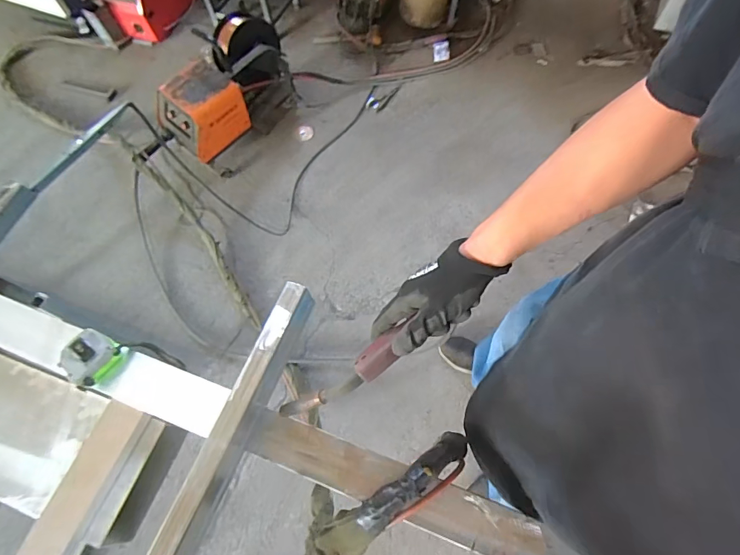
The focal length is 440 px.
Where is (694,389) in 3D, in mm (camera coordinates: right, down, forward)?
(193, 67, 254)

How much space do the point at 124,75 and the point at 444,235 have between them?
5.124ft

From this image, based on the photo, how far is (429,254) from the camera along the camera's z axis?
1529 millimetres

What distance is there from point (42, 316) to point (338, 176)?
4.092 feet

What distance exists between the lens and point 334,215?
1632 millimetres

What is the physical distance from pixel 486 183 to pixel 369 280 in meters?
0.575

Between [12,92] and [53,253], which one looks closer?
[53,253]

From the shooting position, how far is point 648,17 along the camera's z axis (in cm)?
187.0

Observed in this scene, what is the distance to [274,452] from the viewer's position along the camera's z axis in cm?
53.9

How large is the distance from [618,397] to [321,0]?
92.84 inches

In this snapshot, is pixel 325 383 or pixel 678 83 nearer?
pixel 678 83

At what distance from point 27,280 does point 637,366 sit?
1817mm

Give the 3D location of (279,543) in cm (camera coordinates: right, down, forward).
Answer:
(-24.6, 73.0, 118.6)

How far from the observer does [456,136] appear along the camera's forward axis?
1724 mm

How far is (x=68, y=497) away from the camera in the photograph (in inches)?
19.86

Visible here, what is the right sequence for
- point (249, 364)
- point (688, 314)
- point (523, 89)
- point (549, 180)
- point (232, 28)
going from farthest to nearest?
point (523, 89), point (232, 28), point (249, 364), point (549, 180), point (688, 314)

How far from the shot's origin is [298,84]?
172.9 centimetres

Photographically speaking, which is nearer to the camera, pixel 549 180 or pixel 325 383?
pixel 549 180

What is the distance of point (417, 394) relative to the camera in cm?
133.7

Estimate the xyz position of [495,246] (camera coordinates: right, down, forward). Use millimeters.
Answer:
(131, -32, 452)

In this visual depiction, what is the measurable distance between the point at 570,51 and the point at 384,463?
195.7 centimetres

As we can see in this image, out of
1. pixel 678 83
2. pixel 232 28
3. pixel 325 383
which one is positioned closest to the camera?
pixel 678 83

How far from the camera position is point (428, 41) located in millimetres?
1902
